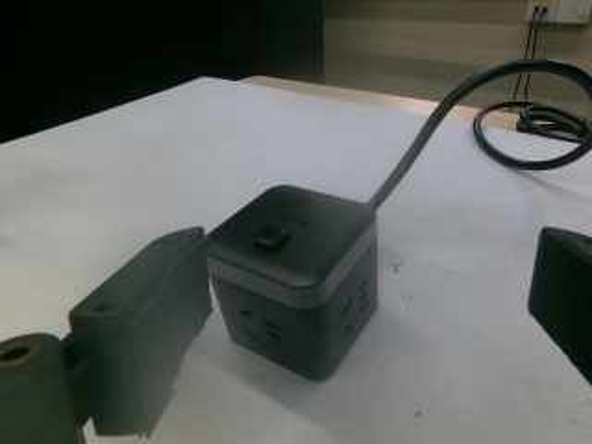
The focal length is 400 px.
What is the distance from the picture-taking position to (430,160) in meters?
0.321

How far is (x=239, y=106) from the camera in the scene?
1.590 feet

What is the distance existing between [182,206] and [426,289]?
0.621 feet

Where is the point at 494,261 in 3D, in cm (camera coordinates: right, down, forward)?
(11.2, 2.2, 21.6)

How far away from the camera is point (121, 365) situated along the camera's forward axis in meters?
0.066

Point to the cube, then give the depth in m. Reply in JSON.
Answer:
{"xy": [298, 278], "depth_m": 0.144}

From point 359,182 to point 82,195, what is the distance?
22.5cm

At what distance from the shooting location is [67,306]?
234mm

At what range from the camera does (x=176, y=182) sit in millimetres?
344

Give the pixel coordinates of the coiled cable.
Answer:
(541, 119)

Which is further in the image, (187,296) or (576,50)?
(576,50)

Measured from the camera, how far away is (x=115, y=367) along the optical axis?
0.066m

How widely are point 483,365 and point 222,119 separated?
0.375 meters

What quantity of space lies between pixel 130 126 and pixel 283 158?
0.709 ft

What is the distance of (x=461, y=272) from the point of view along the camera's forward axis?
21.3cm

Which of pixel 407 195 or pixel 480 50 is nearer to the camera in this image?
pixel 407 195

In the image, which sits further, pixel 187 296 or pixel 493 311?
pixel 493 311

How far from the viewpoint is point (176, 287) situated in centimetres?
8.2

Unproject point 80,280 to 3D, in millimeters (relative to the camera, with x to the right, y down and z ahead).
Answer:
(-127, 35, 251)
